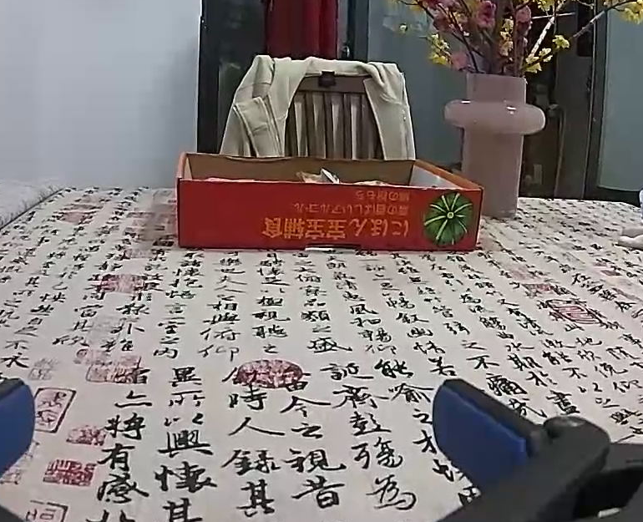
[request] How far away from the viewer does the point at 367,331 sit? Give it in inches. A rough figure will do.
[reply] 17 in
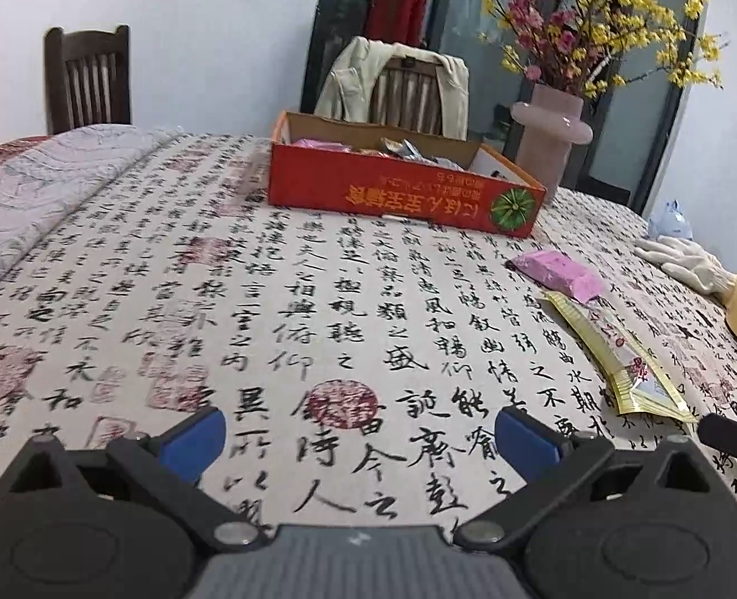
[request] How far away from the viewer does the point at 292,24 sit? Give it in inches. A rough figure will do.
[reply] 60 in
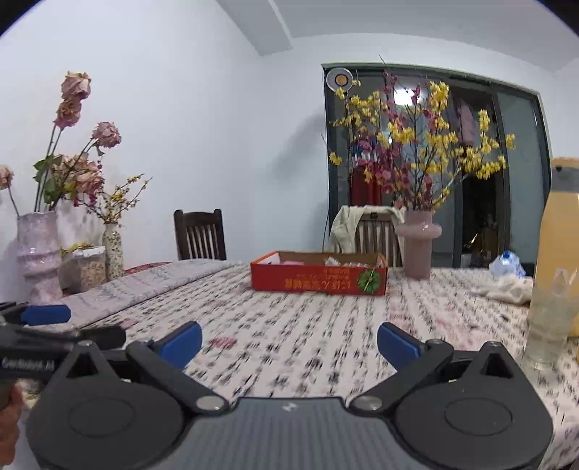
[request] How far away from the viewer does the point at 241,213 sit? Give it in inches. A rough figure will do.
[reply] 72 in
